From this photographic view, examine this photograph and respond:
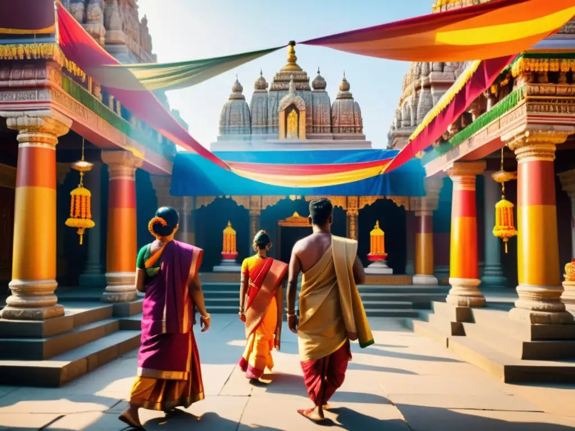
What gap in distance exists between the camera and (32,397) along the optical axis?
4.21 metres

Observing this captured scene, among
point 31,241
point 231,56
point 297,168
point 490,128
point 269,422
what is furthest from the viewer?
point 297,168

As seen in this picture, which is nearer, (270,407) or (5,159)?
(270,407)

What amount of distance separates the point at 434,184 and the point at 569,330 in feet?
18.2

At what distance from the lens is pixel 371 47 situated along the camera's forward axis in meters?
4.26

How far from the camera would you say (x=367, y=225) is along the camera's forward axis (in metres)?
13.3

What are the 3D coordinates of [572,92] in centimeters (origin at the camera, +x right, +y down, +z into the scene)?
(309, -134, 527)

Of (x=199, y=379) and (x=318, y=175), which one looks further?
(x=318, y=175)

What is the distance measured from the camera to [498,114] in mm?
5969

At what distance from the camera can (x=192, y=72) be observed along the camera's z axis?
4.67 metres

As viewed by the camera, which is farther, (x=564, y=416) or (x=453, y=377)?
(x=453, y=377)

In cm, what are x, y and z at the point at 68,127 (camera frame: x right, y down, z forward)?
(-258, -104, 574)

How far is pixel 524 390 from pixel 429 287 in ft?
18.5

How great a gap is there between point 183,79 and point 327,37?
1569mm

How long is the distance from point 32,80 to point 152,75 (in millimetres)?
1564

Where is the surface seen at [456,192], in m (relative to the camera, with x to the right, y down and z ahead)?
(2.72, -0.37, 7.82)

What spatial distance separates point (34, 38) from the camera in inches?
204

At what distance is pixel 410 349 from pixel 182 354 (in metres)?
3.93

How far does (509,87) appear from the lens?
5.84m

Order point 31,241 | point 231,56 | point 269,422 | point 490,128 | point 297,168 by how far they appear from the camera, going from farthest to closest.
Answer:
1. point 297,168
2. point 490,128
3. point 31,241
4. point 231,56
5. point 269,422

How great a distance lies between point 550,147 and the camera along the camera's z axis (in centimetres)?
542

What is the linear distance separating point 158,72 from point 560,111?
4.27 m

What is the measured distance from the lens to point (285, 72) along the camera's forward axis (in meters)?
17.6
